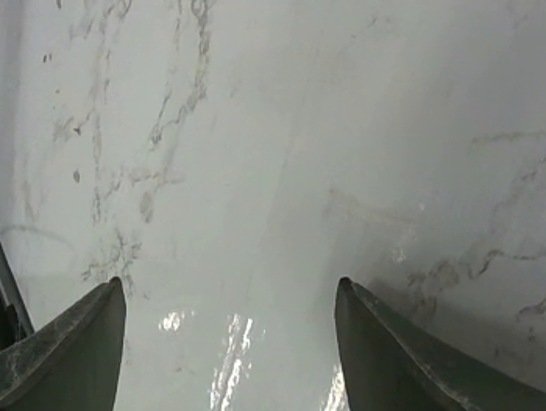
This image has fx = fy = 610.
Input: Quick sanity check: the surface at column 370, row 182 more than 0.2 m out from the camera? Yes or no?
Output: No.
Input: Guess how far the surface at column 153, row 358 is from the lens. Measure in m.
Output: 0.252 m.
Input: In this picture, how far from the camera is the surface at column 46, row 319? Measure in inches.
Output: 15.2 in.
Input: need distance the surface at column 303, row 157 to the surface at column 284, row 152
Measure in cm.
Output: 0.8 cm.
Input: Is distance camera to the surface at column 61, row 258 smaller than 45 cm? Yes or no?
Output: Yes.
